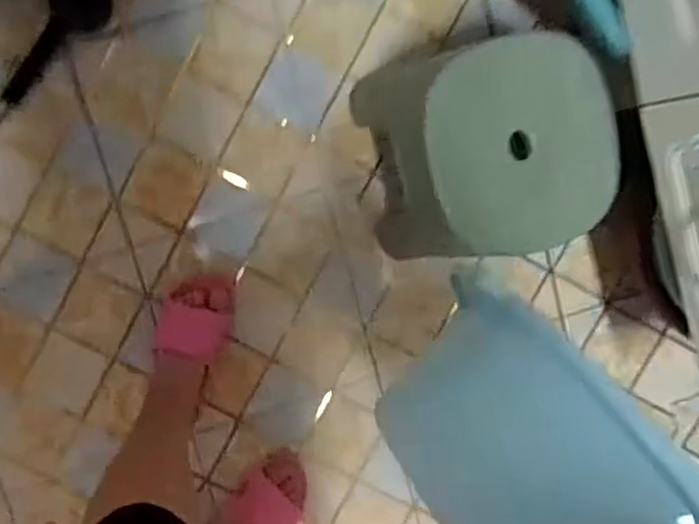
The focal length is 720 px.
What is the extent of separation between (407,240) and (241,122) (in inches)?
11.97

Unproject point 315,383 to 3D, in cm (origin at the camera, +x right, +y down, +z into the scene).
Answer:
(-5.9, 19.0, 113.2)

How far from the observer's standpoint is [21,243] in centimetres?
97.9

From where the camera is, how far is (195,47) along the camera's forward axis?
3.379ft

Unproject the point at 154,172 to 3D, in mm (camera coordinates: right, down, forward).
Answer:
(-290, -133, 1038)

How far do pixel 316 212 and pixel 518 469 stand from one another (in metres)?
0.62

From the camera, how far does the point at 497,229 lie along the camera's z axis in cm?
91.1

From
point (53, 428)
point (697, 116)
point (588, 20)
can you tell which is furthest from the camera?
point (53, 428)

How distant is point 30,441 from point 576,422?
80.5 cm

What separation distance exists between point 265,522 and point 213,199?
50.2 centimetres

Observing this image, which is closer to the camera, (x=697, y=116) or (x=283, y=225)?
(x=697, y=116)

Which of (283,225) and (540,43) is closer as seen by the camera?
(540,43)

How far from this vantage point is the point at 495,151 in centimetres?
90.5

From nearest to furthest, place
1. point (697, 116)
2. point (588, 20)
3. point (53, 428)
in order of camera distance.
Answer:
point (697, 116), point (588, 20), point (53, 428)

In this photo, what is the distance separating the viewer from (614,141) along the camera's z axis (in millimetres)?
934

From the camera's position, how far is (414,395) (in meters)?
0.56

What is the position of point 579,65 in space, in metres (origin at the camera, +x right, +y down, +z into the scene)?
(0.255, -0.226, 0.910)

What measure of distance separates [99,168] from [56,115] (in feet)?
0.31

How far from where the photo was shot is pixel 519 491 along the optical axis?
53.8cm

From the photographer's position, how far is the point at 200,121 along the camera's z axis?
1.05 m

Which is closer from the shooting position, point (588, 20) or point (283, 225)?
point (588, 20)

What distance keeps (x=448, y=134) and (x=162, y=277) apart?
1.469 feet

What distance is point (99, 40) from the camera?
97.5 cm
